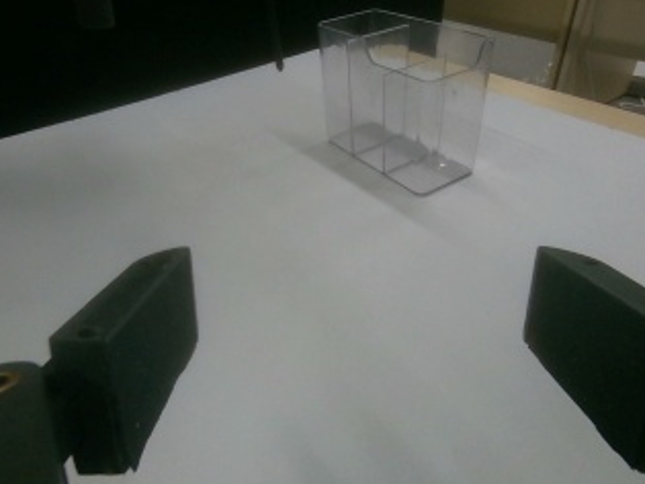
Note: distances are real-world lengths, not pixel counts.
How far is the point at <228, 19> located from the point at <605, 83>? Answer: Approximately 164.2 cm.
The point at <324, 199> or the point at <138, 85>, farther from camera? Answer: The point at <138, 85>.
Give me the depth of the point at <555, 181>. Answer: Approximately 33.6 cm.
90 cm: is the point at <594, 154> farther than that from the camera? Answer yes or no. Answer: No.
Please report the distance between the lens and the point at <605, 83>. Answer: Approximately 180.5 cm.
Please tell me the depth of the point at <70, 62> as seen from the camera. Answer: Approximately 80.5 cm.
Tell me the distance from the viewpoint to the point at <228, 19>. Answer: Approximately 87.5 cm.
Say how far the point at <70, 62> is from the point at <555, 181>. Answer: Approximately 83.9 cm.
